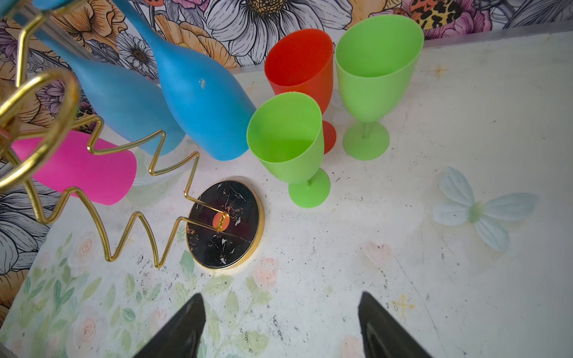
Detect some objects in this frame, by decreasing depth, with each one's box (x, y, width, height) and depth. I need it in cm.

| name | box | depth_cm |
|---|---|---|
| red plastic goblet | [264, 29, 72, 125] | 27.2 |
| green plastic goblet | [247, 92, 83, 116] | 27.0 |
| green plastic goblet | [335, 15, 89, 146] | 25.3 |

